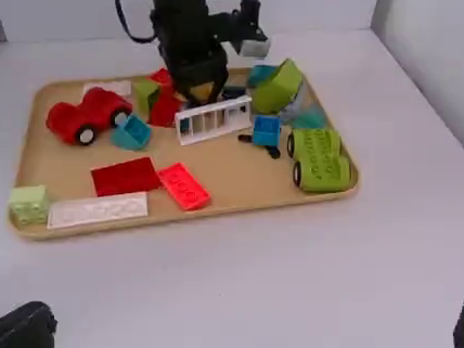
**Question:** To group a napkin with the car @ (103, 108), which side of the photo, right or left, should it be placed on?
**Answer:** left

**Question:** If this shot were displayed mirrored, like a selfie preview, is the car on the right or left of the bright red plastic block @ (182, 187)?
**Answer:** right

